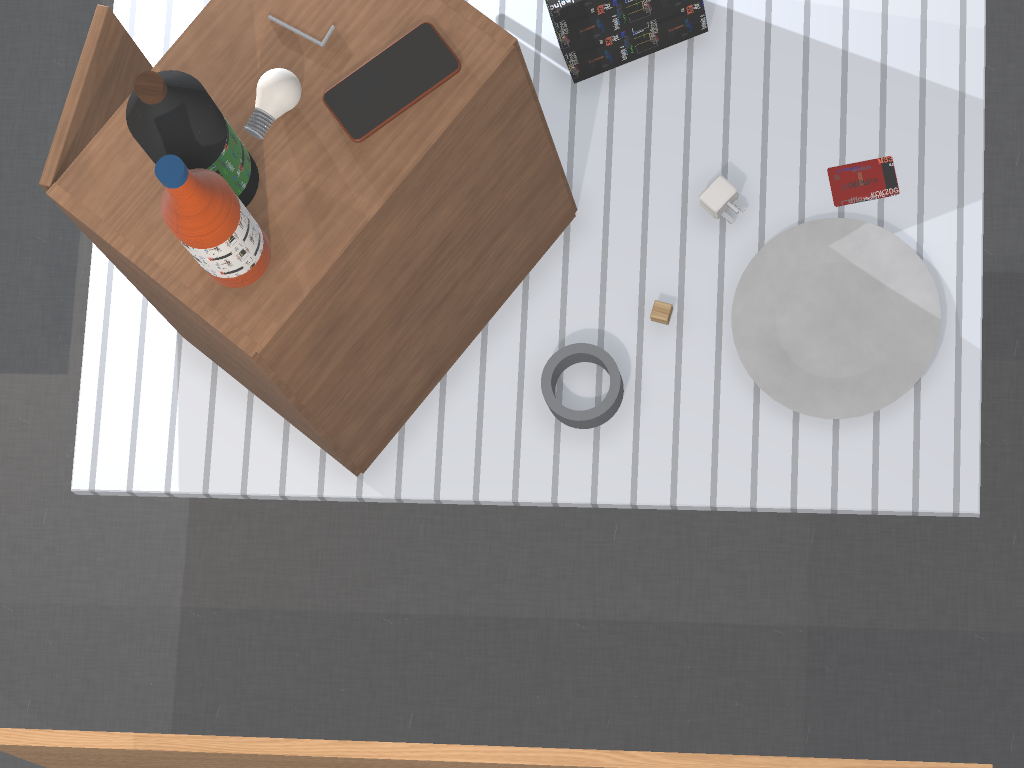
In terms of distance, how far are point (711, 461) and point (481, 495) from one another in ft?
0.98

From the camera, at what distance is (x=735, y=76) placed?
3.71m

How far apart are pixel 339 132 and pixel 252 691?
1.66m

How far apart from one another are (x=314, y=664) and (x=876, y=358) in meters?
1.32

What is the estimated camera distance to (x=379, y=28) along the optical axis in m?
3.11

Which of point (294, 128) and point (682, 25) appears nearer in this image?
point (294, 128)

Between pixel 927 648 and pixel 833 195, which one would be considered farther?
pixel 927 648

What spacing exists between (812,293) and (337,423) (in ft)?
2.15

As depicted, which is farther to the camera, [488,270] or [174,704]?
[174,704]

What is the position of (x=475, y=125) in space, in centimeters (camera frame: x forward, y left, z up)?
(314.1, 4.1, 28.9)

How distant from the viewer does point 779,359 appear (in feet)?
11.83

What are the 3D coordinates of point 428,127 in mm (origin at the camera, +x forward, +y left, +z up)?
(3072, 91, 280)

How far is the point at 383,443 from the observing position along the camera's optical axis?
11.924 feet

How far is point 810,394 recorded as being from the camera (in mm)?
3585

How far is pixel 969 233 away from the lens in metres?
3.62

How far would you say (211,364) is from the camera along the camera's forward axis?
3709 mm

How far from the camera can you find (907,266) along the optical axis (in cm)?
360.7

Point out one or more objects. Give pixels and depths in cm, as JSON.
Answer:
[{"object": "hex key", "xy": [303, 34], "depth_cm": 311.3}, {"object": "block", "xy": [661, 312], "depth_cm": 362.4}]
